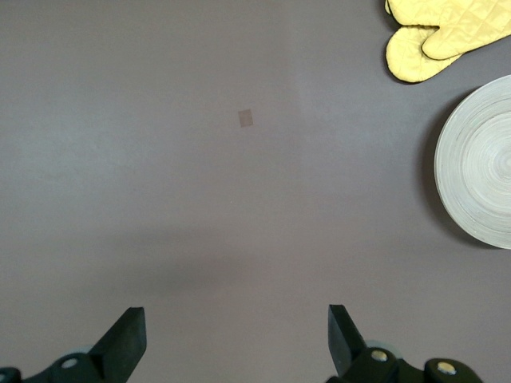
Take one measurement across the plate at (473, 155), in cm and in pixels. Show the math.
True size ≈ 24.3 cm
Edges: (472, 92), (472, 235)
Size in the image = 235 − 92 = 143 px
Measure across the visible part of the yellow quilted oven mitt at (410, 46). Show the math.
True size ≈ 10.2 cm
Edges: (397, 31), (435, 74)
Size in the image = √((435 − 397)² + (74 − 31)²) = 57 px
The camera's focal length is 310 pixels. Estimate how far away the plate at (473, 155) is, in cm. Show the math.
Distance from the camera = focal length × true size ÷ size in the image = 310 × 24.3 ÷ 143 = 52.7 cm
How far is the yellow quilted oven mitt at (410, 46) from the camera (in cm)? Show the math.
Distance from the camera = focal length × true size ÷ size in the image = 310 × 10.2 ÷ 57 = 55.5 cm
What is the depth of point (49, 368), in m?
0.10
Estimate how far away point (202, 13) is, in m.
0.56
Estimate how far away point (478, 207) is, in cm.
54.0
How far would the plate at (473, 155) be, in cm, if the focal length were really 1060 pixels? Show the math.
Distance from the camera = focal length × true size ÷ size in the image = 1060 × 24.3 ÷ 143 = 180.1 cm
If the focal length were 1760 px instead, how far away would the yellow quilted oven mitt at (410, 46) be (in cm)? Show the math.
Distance from the camera = focal length × true size ÷ size in the image = 1760 × 10.2 ÷ 57 = 314.9 cm
